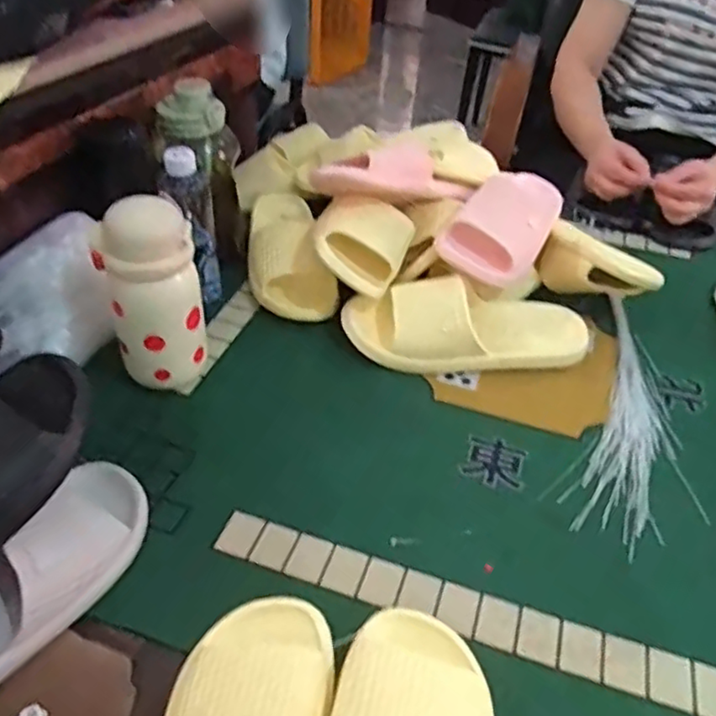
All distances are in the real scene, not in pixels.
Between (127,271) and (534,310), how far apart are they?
1.469ft

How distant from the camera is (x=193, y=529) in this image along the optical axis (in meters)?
0.54

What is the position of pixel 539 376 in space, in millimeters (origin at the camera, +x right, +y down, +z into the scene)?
(204, 20, 725)

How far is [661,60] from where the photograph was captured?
3.738 feet

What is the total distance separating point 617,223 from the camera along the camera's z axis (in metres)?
1.00

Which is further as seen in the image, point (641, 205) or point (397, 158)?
point (641, 205)

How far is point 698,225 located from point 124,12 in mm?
848

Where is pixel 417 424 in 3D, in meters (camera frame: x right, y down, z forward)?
(0.059, 0.066, 0.640)

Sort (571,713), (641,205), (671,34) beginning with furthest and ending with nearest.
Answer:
1. (671,34)
2. (641,205)
3. (571,713)

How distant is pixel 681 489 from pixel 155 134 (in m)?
0.73

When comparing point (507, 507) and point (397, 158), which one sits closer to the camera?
point (507, 507)

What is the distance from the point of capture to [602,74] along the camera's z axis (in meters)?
1.20

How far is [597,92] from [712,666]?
995 mm

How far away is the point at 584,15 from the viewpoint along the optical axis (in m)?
1.19

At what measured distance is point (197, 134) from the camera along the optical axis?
2.454 ft

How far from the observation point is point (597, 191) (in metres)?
0.97

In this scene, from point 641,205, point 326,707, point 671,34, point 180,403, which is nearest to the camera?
point 326,707

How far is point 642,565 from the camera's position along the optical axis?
532 millimetres

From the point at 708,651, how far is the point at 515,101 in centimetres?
106.7

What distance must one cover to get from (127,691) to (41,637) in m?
0.07

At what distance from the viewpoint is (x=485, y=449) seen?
2.061 ft

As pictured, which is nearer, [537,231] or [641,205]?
[537,231]

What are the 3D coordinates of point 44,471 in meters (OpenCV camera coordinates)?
(-0.215, 0.077, 0.442)
